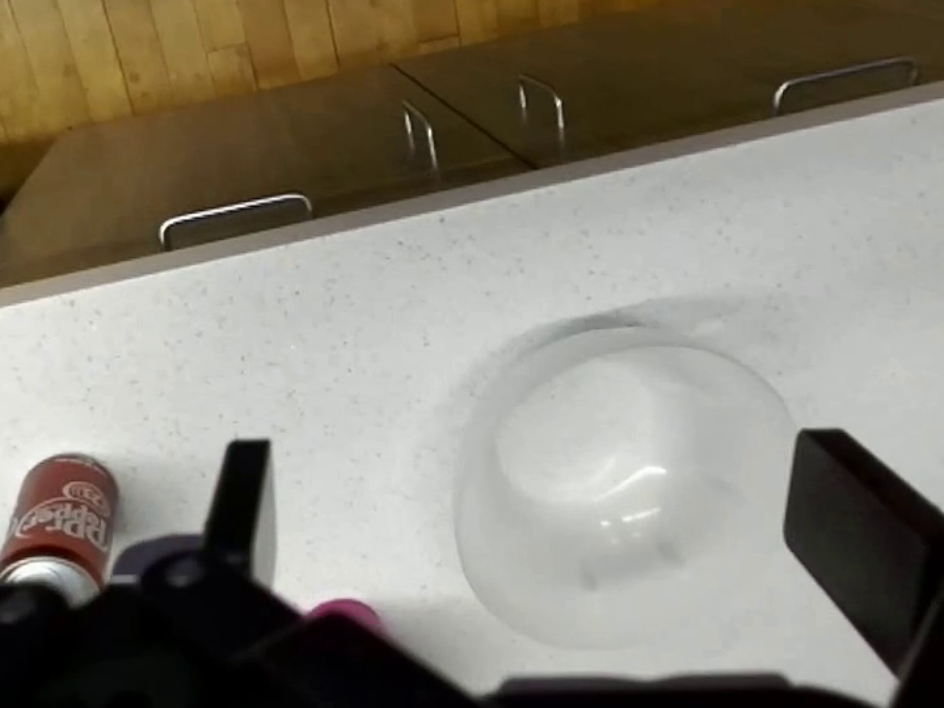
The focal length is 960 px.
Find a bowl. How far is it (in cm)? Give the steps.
Pixel: (492, 559)
Opposite edges: (585, 649), (648, 330)
Size in pixels = √((648 - 585)² + (649 - 330)²) = 325 px
Physical size ≈ 20.9 cm
Distance from the camera = focal length × physical size / size in pixels = 960 × 20.9 / 325 = 61.7 cm
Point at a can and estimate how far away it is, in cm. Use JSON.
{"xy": [67, 511], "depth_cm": 52.6}
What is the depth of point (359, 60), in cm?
128.4
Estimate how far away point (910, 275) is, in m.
0.586
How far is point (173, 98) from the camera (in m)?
1.280
